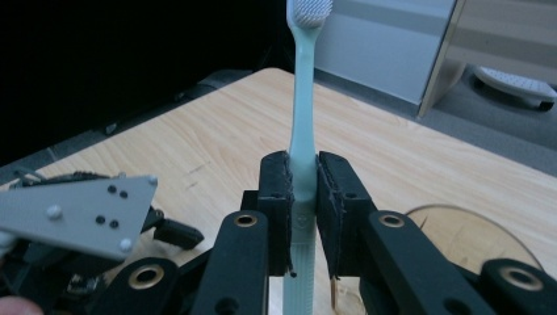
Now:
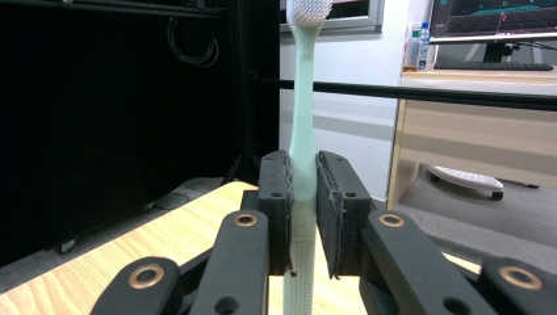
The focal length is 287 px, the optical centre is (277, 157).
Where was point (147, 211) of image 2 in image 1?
[178, 101]
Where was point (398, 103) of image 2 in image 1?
out of view
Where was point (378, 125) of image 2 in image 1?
[430, 16]
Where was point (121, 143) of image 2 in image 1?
[148, 27]
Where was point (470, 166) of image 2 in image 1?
[527, 69]
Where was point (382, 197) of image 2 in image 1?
[417, 100]
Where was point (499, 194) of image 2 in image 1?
[548, 105]
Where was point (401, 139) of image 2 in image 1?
[452, 35]
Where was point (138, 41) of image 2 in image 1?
out of view
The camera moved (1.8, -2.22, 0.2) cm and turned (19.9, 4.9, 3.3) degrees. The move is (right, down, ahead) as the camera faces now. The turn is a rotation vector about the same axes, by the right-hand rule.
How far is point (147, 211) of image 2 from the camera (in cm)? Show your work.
In image 1: (178, 101)
Lens distortion: small
Corrected for the turn = (178, 101) rotated by (-19.9, -4.9, -3.3) degrees = (150, 208)
Parallax in x = 150 - 147 = 3 px, too small to triangulate
Estimated depth ≈ 162.6 cm
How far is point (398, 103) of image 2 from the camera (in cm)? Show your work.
In image 1: out of view, so can't triangulate
Estimated depth ≈ 134.7 cm
